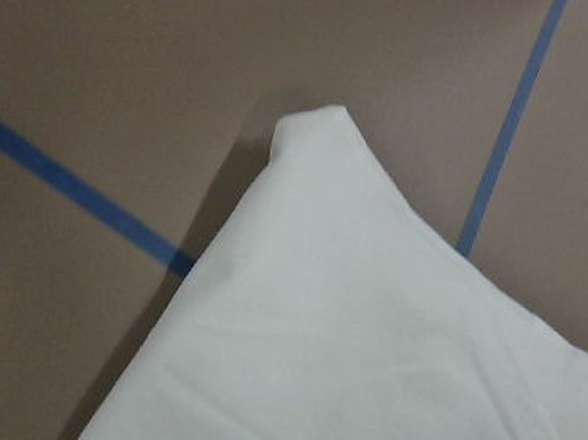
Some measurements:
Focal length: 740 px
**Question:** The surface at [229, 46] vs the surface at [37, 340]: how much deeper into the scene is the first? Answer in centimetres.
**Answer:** About 8.0 centimetres

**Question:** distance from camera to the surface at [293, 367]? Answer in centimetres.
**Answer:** About 34.3 centimetres

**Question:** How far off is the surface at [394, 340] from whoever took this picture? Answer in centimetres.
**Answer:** About 37.6 centimetres

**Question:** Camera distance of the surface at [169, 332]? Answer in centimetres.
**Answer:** About 31.7 centimetres

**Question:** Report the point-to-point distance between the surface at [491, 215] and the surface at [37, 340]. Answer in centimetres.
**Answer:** About 26.4 centimetres

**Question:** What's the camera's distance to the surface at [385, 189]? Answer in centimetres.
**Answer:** About 39.6 centimetres

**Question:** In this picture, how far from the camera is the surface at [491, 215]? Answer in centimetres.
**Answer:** About 43.2 centimetres

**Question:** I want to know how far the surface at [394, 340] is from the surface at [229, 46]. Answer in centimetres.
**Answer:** About 17.0 centimetres

